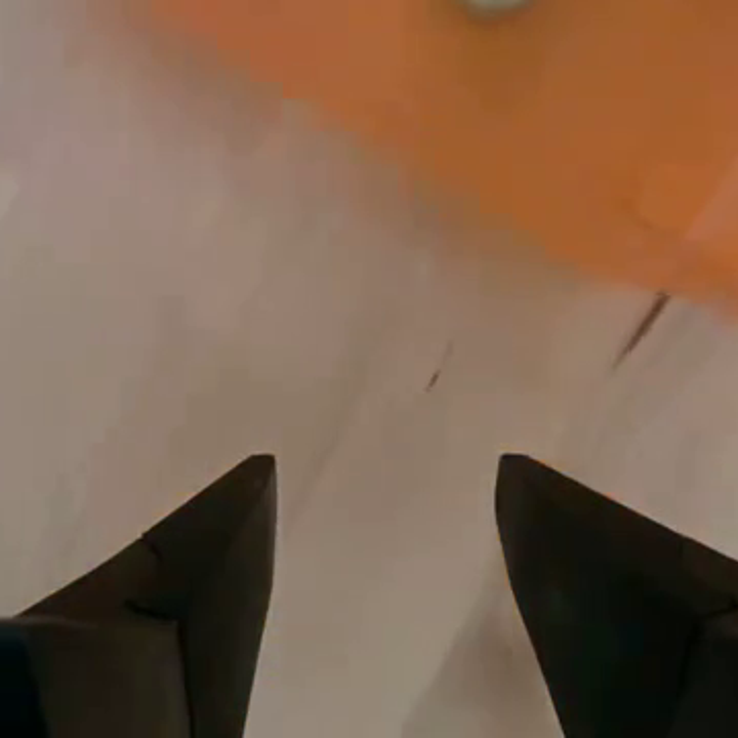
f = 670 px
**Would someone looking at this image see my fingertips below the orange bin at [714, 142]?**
Yes.

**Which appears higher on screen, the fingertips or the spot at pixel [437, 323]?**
The spot at pixel [437, 323].

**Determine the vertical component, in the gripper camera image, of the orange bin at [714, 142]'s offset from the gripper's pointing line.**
Up 2.1 inches.

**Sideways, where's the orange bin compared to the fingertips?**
Right 3.1 inches.

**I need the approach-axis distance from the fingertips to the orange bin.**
2.4 inches.

